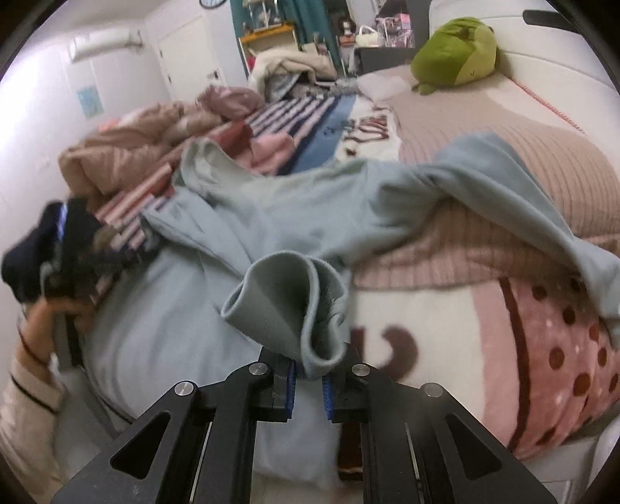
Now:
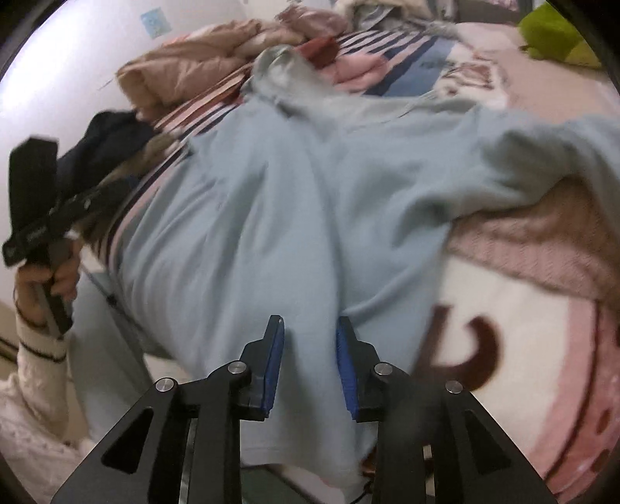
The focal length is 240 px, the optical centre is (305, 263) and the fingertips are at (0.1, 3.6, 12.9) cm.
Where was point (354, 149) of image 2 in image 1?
[272, 226]
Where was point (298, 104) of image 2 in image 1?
[222, 192]
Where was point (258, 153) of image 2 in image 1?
[195, 243]
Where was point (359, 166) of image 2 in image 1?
[277, 240]
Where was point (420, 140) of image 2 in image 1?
[323, 207]
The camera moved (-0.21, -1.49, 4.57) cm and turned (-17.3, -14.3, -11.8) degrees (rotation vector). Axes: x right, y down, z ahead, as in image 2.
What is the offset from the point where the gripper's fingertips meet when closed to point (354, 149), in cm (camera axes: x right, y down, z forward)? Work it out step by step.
Match in image 1: (272, 226)
Lens distortion: small
Corrected for the turn = (272, 226) rotated by (17.3, 14.3, 11.8) degrees = (349, 145)
Parallax in x = 349 - 354 = -5 px, too small to triangulate
Depth: about 17.4 cm
Right of the camera: about 3.9 cm
Down from the camera: about -9.2 cm
From the fingertips = (right, down, depth) - fingertips = (3.9, -9.2, 17.4) - (0.1, 3.6, 12.9) = (3.8, -12.8, 4.5) cm
Between the fingers? no
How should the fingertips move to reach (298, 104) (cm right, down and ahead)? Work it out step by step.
Match in image 1: (222, 192)
Lens distortion: too large to triangulate
Depth: about 23.5 cm
Right of the camera: about -0.9 cm
Down from the camera: about -18.7 cm
From the fingertips = (right, down, depth) - fingertips = (-0.9, -18.7, 23.5) - (0.1, 3.6, 12.9) = (-1.0, -22.3, 10.6) cm
Between the fingers? no
